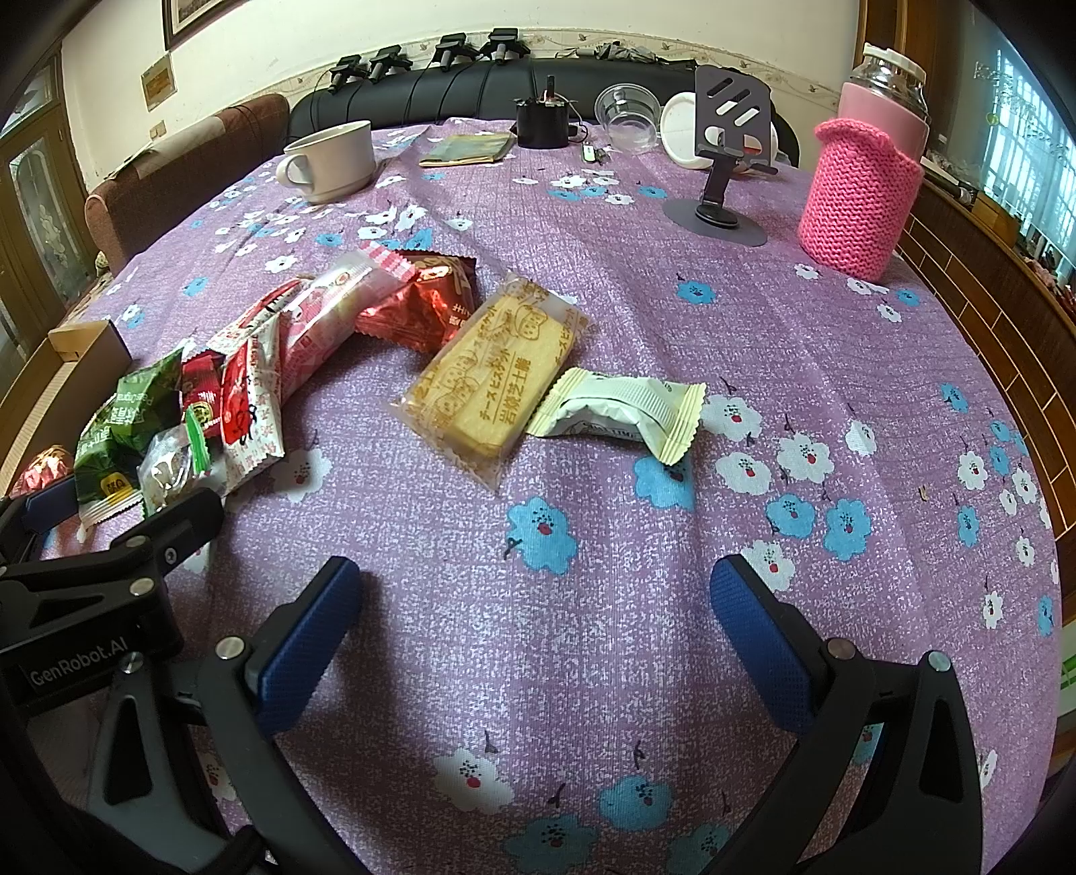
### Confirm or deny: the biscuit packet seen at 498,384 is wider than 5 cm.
no

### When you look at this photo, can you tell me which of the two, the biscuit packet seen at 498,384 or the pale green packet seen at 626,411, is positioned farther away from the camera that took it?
the biscuit packet

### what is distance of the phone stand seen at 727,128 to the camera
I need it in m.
0.195 m

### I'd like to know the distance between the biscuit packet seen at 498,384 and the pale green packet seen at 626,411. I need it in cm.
4.5 cm

